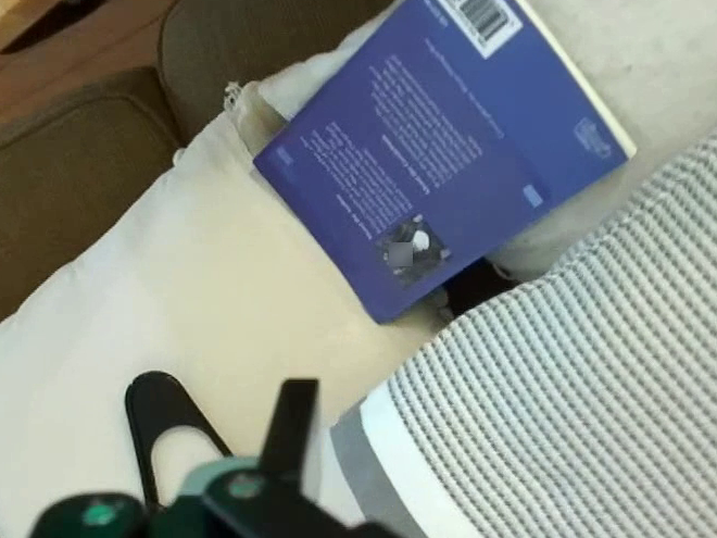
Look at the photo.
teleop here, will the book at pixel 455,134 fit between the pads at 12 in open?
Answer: yes
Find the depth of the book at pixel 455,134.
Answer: 19.8 in
